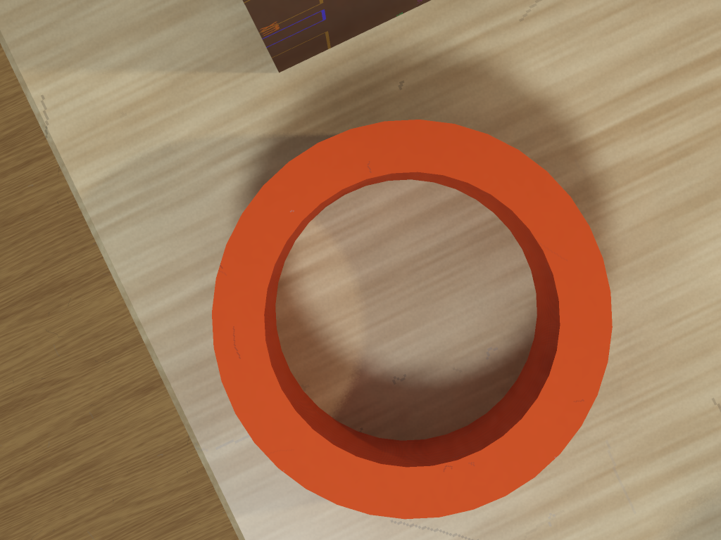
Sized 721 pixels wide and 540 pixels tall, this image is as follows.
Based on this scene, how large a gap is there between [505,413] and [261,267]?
81mm

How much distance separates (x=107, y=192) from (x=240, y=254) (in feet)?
0.22

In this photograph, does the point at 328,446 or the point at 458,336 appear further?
the point at 458,336

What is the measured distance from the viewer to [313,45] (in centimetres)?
39.0

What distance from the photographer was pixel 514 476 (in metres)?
0.37

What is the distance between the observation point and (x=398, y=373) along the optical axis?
414mm

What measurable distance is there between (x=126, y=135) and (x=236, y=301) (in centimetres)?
7.6

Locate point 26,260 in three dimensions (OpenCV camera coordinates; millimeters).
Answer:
(-279, -8, 1189)

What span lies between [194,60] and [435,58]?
0.228 feet

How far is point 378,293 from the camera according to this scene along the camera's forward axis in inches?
16.29

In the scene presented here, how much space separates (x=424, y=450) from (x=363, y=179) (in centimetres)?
8.0

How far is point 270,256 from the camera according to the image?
0.37m

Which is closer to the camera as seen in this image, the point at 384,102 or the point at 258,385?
the point at 258,385

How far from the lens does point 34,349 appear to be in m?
1.19

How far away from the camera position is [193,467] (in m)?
1.19

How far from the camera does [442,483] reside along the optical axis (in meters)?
0.37

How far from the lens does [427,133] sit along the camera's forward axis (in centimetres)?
36.5

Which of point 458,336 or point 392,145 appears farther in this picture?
point 458,336

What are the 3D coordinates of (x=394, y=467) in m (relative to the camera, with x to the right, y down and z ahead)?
(0.009, 0.051, 0.367)

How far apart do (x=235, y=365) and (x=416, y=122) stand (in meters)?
0.08

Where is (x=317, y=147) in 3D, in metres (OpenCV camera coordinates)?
(-0.011, -0.031, 0.365)
